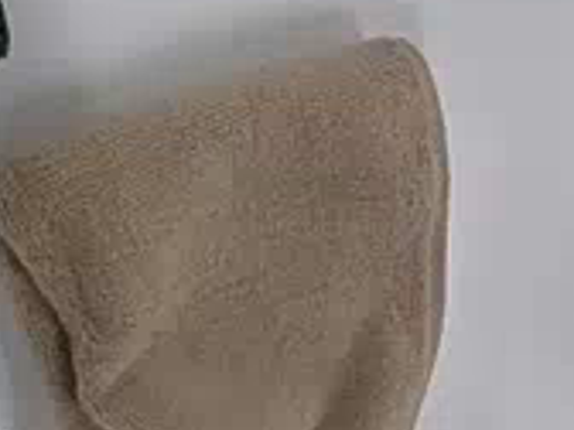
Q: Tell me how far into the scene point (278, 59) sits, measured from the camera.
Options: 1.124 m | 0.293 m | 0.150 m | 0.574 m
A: 0.293 m
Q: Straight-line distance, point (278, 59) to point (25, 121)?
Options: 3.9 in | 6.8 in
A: 3.9 in
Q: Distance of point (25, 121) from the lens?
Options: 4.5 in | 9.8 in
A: 9.8 in
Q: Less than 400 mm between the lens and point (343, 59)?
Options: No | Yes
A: Yes
